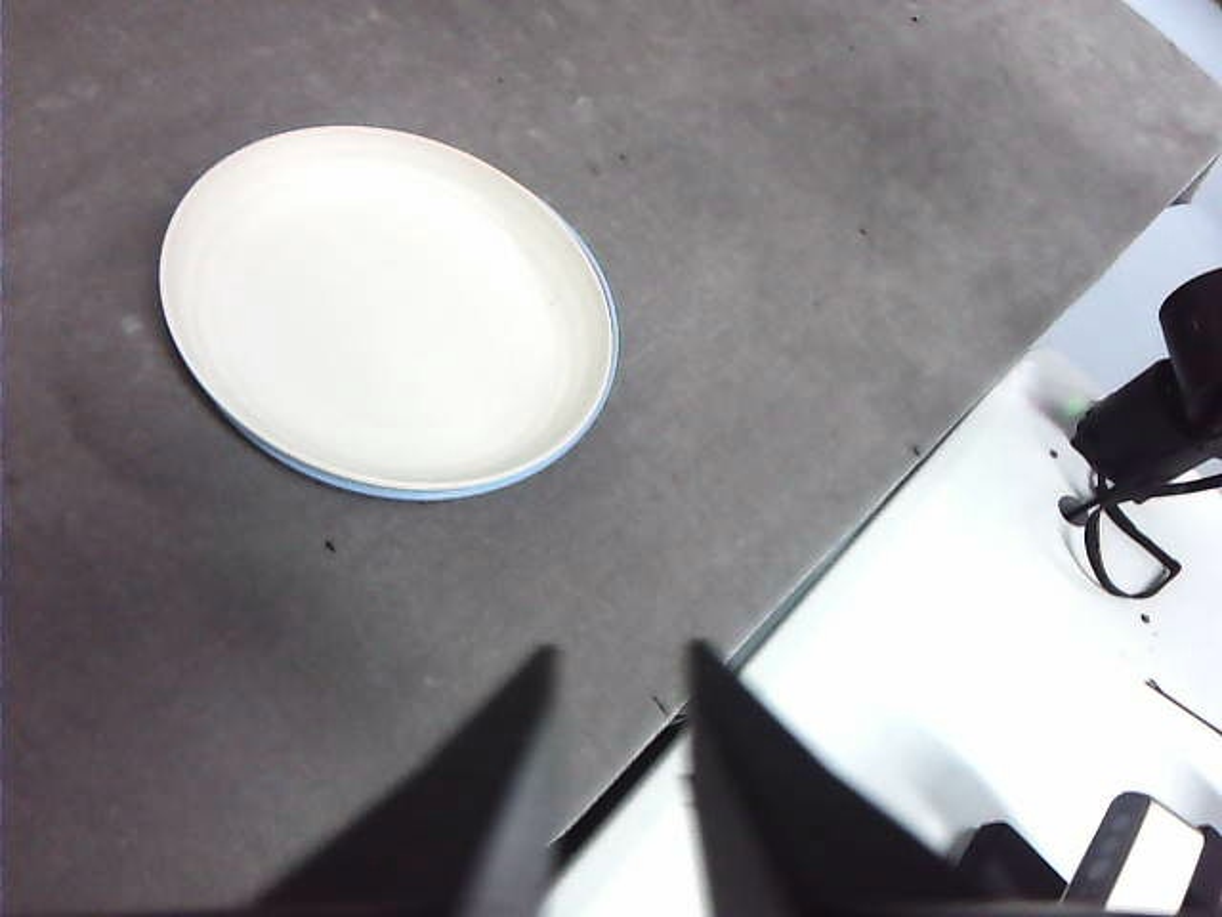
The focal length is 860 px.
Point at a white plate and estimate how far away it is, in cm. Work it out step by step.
Position in the image: (392, 316)
Endpoints: (177, 209), (594, 417)
Size in pixels = √((594 − 177)² + (417 − 209)²) = 466 px
Physical size ≈ 21.4 cm
Distance = focal length × physical size ÷ size in pixels = 860 × 21.4 ÷ 466 = 39.5 cm
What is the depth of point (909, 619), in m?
0.439
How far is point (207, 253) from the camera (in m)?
0.402
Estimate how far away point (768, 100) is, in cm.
60.0
